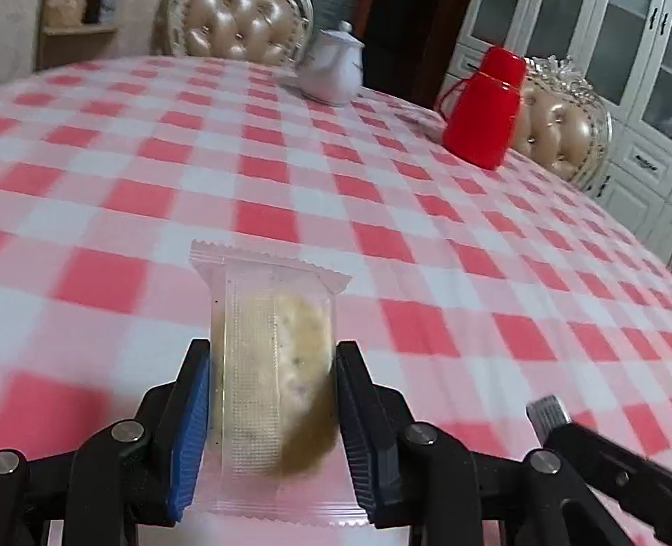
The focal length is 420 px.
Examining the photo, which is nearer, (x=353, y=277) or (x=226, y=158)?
(x=353, y=277)

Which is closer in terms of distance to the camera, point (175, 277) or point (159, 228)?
point (175, 277)

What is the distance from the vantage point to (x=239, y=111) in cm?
56.7

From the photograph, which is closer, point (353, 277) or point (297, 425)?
point (297, 425)

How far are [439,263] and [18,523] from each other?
1.205 ft

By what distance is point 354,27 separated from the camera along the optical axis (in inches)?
67.27

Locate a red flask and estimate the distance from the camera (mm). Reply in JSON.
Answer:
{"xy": [483, 111], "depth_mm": 694}

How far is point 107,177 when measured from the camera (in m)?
0.32

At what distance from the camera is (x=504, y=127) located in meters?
0.70

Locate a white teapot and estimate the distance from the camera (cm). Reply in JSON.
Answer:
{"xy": [332, 70], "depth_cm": 69.1}

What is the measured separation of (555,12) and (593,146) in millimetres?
1065

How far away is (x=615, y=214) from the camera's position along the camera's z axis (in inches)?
67.74

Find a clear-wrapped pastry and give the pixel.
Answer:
[279, 366]

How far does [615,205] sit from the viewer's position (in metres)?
1.70

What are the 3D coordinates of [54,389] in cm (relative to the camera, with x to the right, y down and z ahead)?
(-12.8, 5.8, 16.1)

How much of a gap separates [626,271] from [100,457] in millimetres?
726

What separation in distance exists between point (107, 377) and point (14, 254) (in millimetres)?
116

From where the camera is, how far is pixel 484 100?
0.69 metres

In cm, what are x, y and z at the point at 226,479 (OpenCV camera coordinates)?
(-2.7, 5.5, 10.0)

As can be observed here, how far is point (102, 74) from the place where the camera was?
56.6 centimetres
